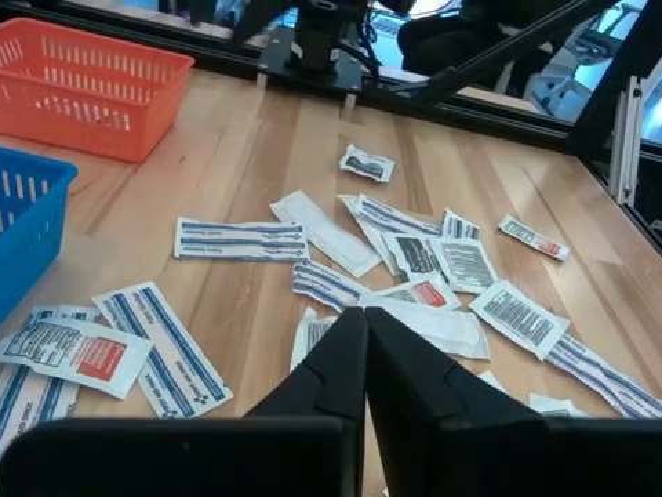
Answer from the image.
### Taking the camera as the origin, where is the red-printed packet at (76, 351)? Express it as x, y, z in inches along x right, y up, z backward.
(-4.7, -1.9, -8.4)

